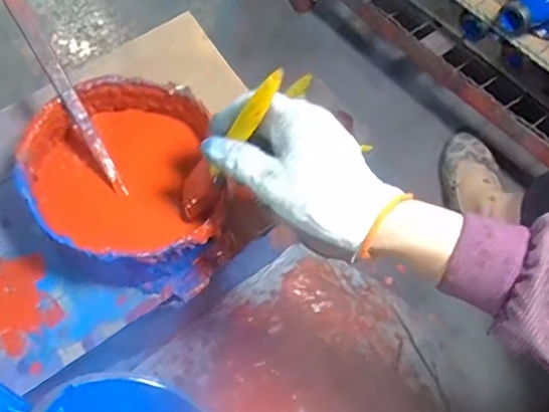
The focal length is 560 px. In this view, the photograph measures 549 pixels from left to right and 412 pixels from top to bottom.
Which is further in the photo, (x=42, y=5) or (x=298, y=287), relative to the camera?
(x=42, y=5)

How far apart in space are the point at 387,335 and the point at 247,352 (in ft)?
0.592

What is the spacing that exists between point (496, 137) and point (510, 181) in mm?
71

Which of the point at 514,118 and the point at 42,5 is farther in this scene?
the point at 42,5

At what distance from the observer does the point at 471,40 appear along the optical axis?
83.9 cm

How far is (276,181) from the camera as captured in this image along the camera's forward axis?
0.364 meters

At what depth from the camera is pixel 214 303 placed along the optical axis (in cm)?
73.3

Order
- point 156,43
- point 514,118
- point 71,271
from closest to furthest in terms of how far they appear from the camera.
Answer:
point 71,271, point 156,43, point 514,118

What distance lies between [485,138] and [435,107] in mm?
99

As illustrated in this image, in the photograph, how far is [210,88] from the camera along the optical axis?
0.591 metres

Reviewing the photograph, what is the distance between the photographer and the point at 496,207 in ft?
2.336

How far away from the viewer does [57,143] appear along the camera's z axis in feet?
1.646

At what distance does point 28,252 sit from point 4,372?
4.20 inches

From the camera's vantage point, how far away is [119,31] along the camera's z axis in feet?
3.203

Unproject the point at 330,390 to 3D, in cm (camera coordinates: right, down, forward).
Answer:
(6.9, 22.9, 70.0)

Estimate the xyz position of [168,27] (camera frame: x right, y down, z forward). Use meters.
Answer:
(-0.113, -0.190, 0.600)

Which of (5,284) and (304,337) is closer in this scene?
(5,284)

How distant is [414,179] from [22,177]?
621 mm

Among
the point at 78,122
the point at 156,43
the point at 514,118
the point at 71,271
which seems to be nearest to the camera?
the point at 78,122

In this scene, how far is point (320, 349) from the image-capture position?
720mm

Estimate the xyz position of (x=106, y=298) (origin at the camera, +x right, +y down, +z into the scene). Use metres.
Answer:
(-0.153, 0.085, 0.512)

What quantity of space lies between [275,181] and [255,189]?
18 millimetres

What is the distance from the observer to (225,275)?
2.448ft
